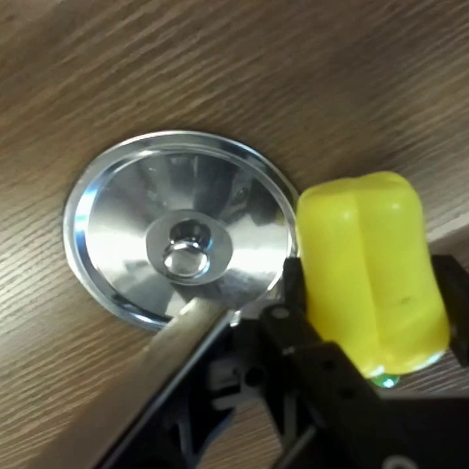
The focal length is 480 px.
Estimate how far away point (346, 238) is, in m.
0.125
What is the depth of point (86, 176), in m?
0.183
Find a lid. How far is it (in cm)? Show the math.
Pixel: (133, 235)
Edge pixels: (66, 255), (295, 192)
Size in pixels = √((295 - 66)² + (255 - 192)²) = 238 px
Physical size ≈ 9.8 cm
Distance from the camera = focal length × physical size / size in pixels = 480 × 9.8 / 238 = 19.8 cm
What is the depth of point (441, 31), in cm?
16.2
